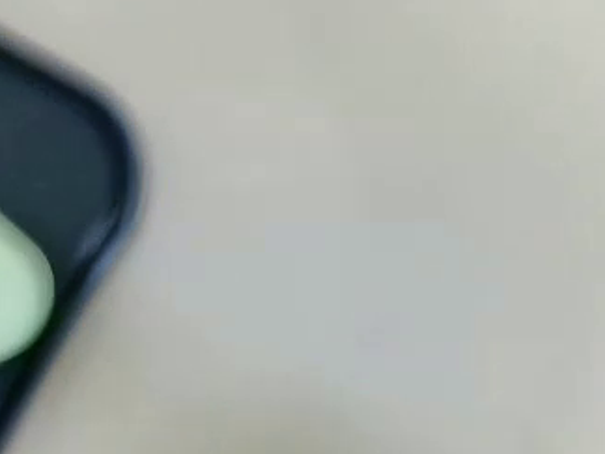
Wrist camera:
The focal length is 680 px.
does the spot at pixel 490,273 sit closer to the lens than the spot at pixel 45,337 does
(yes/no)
No.
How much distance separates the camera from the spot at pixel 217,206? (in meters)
0.311 m.
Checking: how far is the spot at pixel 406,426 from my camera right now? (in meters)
0.309 m.
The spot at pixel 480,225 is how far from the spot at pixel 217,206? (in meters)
0.128 m.
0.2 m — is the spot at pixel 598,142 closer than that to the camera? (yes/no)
No.
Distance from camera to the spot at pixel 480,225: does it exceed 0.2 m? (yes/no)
Yes.
